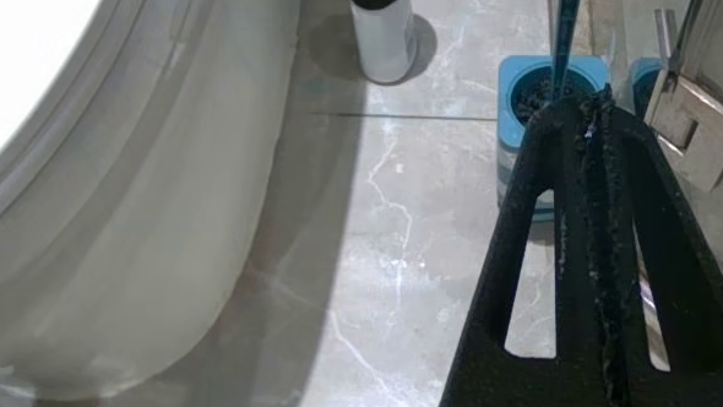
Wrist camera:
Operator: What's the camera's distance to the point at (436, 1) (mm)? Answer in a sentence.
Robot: Looking through the camera, the point at (436, 1) is about 896 mm away.
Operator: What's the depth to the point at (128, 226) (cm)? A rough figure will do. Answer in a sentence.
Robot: Measured from the camera, the point at (128, 226) is 57 cm away.
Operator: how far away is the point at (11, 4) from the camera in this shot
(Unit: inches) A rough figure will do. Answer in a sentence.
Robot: The camera is separated from the point at (11, 4) by 17 in.
